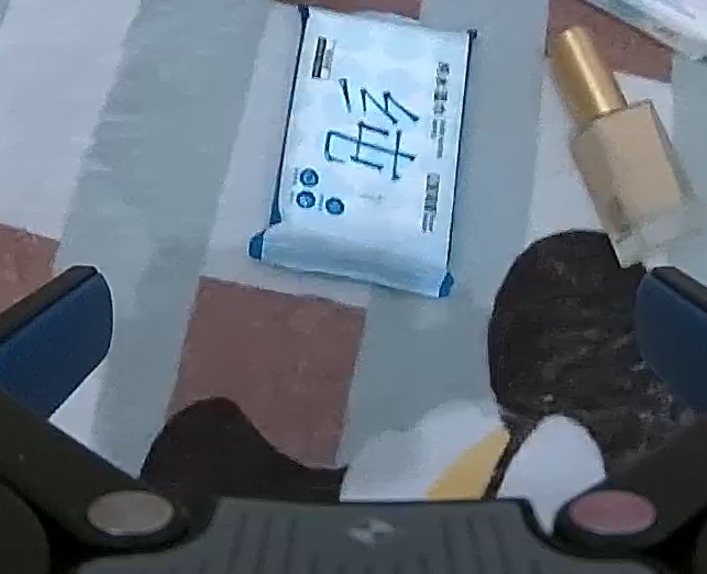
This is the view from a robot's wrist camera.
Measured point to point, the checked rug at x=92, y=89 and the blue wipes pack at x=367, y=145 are 12.8 centimeters apart.
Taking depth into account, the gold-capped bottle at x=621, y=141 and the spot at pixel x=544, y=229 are 5.1 centimeters apart.
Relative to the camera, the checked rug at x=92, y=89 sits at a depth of 35.3 centimeters.
